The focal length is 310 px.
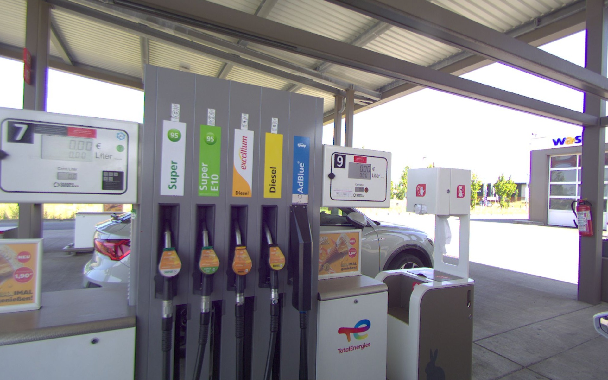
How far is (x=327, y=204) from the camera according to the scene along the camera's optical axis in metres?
1.86

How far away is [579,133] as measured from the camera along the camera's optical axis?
4543mm

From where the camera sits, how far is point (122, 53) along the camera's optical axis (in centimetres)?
138

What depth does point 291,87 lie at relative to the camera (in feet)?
5.19

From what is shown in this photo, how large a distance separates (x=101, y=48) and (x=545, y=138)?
19981mm

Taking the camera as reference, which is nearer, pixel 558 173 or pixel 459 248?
pixel 459 248

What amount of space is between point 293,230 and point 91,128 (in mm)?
2328

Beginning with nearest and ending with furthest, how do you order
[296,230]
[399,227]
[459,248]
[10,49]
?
[10,49] < [296,230] < [399,227] < [459,248]

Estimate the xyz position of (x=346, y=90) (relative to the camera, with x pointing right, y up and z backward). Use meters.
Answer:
(0.24, 0.59, -1.87)

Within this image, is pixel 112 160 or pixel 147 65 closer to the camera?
pixel 112 160

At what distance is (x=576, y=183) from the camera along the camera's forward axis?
4.54m

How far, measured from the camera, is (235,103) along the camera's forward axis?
144 cm

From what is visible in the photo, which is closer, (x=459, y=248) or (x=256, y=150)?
(x=256, y=150)

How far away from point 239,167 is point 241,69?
46cm

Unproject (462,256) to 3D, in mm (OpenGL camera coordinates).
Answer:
(3801, -1488, -7576)

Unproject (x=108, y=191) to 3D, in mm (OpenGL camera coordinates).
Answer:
(-789, 3, -1246)

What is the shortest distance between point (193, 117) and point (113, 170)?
0.46 meters

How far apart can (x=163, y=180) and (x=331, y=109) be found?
3.26 feet

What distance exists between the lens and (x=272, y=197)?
1.51 metres

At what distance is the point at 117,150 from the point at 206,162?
392mm

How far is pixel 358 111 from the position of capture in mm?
1895

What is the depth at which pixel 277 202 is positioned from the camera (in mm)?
1550

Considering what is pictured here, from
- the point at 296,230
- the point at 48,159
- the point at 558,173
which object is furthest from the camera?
the point at 558,173
